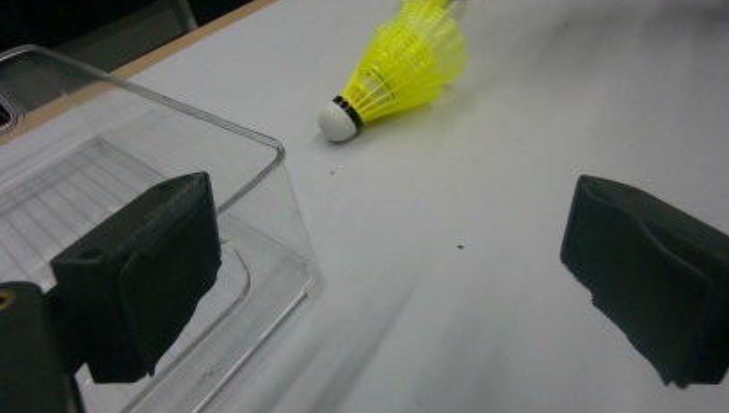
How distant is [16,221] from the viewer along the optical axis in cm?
25.0

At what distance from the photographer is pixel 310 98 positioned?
0.319 m

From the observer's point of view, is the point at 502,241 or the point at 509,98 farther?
the point at 509,98

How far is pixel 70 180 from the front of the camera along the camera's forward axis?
0.906ft

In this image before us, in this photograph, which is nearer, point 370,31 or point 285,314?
point 285,314

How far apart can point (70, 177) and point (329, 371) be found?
25.1 cm

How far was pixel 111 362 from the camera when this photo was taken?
0.212 feet

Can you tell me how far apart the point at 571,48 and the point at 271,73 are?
26.6 centimetres

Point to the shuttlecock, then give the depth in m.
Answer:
(397, 68), 0.255 m

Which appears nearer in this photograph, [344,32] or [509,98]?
[509,98]

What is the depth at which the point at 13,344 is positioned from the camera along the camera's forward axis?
0.172ft

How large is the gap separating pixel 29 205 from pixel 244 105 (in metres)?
0.165

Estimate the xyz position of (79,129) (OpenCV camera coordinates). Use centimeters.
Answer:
(-24.5, -6.6, 32.8)

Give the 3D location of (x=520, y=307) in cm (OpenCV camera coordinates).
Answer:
(6.7, 4.3, 16.6)

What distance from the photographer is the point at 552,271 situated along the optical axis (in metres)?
0.176

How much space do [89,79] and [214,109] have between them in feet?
0.362

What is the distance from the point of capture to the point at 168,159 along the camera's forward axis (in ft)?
0.751

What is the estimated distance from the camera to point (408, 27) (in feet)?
0.850
